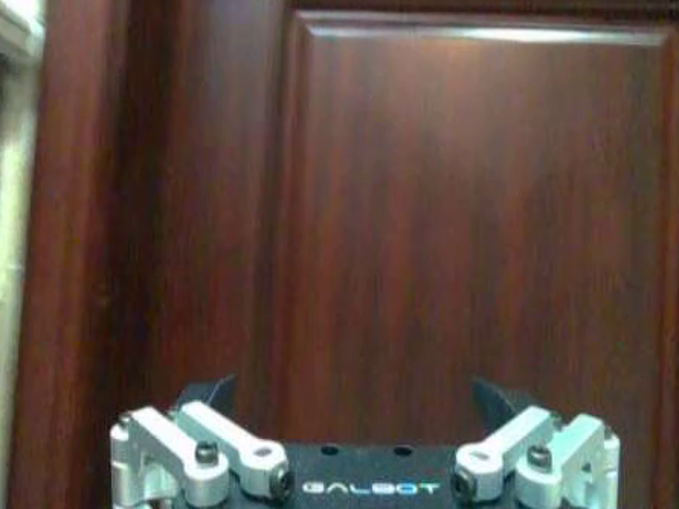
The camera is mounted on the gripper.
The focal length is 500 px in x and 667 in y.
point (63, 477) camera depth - 17 in
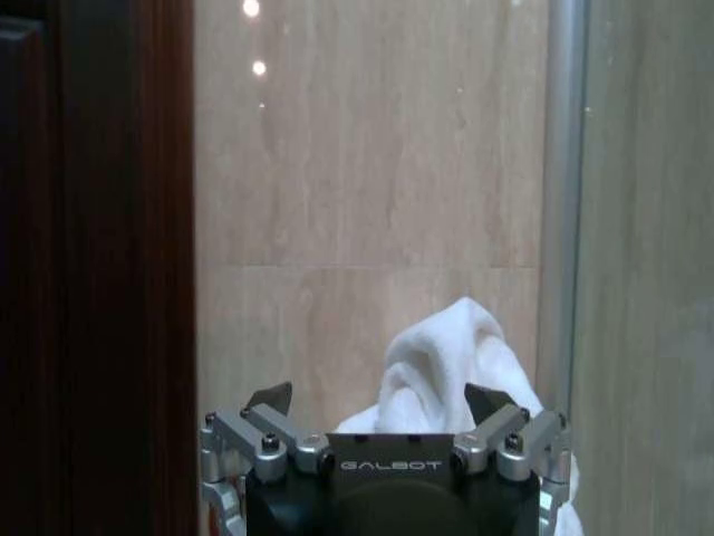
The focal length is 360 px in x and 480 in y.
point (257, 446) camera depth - 5 in
